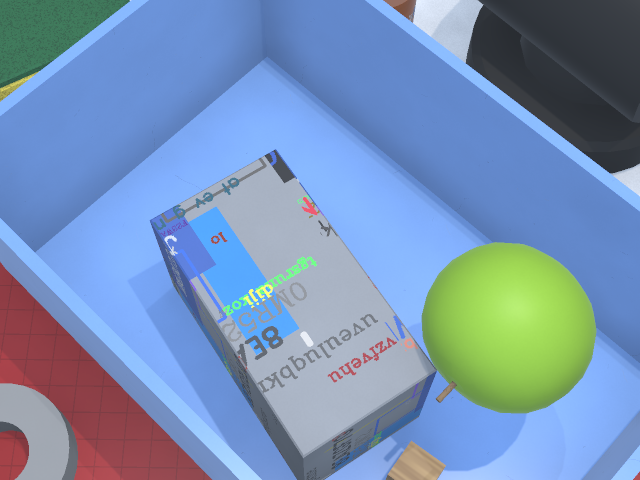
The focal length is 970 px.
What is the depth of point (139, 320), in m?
0.511
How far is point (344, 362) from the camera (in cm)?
41.6
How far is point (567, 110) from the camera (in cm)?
52.9
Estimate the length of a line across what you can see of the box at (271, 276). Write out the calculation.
Actual size ~ 14.9 cm
Endpoints: (213, 184), (378, 443)
Size in the image = sqrt((378 - 213)**2 + (443 - 184)**2) = 307 px
